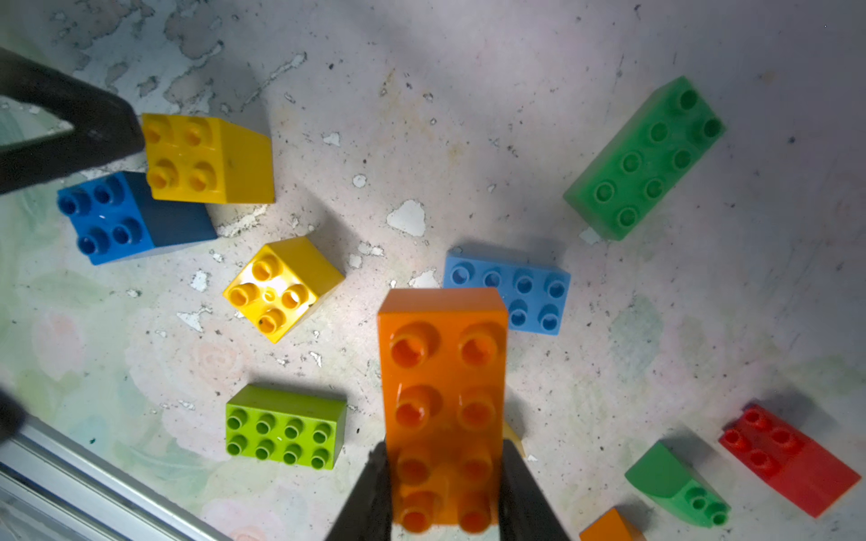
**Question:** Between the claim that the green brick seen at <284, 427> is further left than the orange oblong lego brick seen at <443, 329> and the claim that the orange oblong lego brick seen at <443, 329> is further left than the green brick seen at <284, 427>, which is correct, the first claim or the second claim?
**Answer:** The first claim

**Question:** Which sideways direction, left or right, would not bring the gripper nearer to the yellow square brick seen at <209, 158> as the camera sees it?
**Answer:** Right

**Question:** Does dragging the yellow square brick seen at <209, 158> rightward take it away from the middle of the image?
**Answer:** No

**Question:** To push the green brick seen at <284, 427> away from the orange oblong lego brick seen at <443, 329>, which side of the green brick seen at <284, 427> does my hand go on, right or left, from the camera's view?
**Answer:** Right

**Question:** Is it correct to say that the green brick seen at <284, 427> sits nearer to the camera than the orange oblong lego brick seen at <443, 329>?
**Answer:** No

